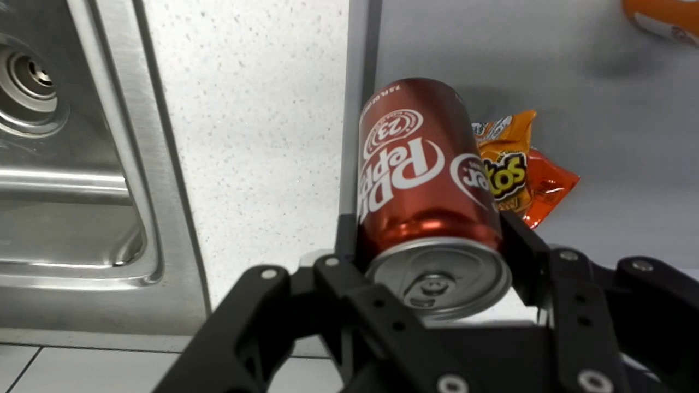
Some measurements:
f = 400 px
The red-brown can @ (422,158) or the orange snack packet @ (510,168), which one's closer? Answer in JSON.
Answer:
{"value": "red-brown can"}
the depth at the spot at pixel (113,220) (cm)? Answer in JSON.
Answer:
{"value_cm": 45.1}
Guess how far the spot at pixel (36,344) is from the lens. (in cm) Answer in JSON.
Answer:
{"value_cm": 46.9}
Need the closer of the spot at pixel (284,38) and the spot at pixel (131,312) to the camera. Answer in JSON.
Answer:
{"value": "spot at pixel (284,38)"}
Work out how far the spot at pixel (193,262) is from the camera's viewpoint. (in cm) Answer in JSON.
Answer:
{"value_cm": 38.3}
